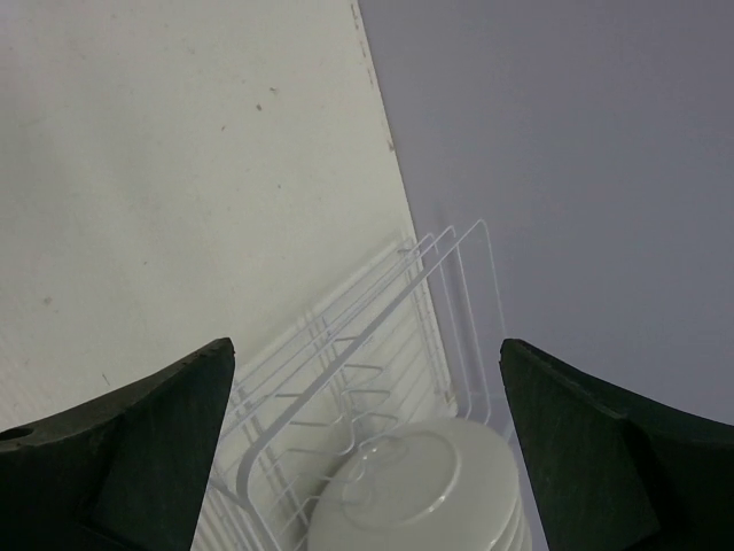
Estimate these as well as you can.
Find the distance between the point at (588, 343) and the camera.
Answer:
About 0.572m.
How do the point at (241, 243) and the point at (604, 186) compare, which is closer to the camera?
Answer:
The point at (241, 243), I think.
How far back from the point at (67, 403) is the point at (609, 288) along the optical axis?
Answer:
Approximately 0.253m.
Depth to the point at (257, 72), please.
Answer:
It's roughly 0.393m from the lens.
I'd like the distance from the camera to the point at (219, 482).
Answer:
Roughly 0.361m.
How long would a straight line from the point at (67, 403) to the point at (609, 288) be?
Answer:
roughly 0.533m
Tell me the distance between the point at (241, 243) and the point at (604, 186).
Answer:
Around 0.378m.
